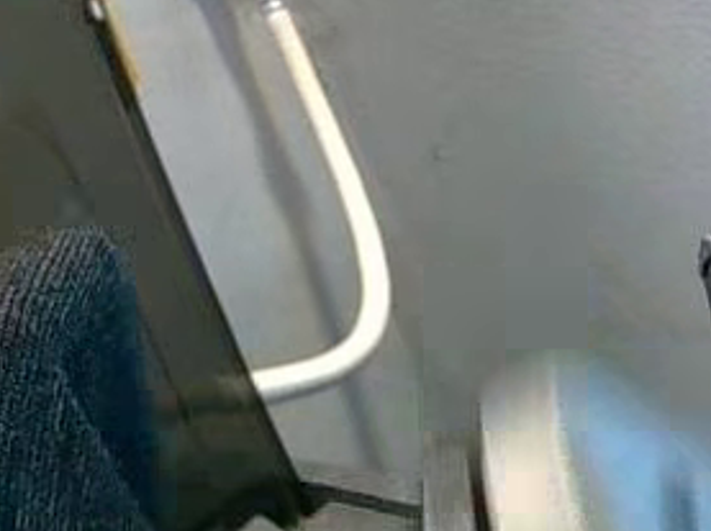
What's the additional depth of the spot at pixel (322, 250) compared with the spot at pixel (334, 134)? 0.153 m
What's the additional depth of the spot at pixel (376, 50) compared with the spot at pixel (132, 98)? 0.323 m
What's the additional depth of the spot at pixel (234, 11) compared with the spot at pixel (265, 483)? 0.244 m
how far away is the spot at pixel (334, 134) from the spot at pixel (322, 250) 0.170 m
